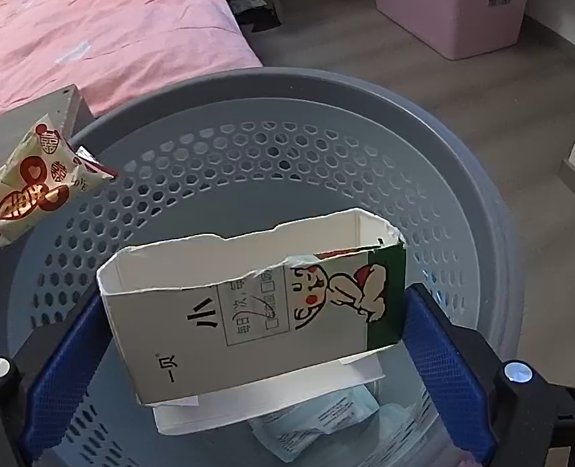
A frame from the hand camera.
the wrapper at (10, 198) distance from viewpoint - 15cm
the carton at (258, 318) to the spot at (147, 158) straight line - 20cm
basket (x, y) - (258, 92)
